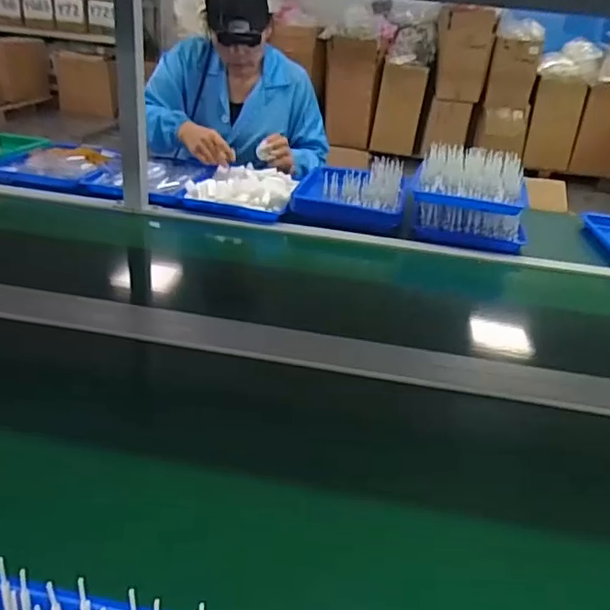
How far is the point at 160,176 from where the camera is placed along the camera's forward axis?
1293 mm

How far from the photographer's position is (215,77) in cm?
151.1

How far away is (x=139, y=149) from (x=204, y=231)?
271 mm

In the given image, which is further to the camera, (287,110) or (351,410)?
(287,110)

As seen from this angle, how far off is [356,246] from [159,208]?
44.4 cm

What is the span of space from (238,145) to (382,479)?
96.0 centimetres

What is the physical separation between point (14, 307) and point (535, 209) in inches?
77.97

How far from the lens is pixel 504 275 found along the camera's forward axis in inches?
48.18

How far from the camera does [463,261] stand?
124.0 centimetres

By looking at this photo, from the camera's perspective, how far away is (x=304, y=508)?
2.173 feet

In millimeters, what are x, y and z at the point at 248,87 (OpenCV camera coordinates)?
(-148, -572, 1491)

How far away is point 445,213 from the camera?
1.23 meters

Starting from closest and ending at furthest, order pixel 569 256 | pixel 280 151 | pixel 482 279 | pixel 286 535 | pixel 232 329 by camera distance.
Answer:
pixel 286 535
pixel 232 329
pixel 482 279
pixel 280 151
pixel 569 256

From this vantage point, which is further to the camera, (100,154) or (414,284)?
(100,154)

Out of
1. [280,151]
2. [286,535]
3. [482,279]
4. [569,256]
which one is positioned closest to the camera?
[286,535]

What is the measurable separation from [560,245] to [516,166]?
3.758 ft

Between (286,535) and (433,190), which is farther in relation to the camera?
(433,190)

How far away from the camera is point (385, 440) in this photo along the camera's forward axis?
1031mm

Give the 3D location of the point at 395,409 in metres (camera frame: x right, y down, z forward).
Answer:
(0.164, 0.189, 1.027)

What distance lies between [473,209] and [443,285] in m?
0.20

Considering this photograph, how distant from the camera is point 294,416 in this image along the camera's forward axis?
3.433 ft

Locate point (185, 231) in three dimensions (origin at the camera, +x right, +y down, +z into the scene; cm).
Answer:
(-28.8, -17.7, 136.3)

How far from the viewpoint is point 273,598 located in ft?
1.99
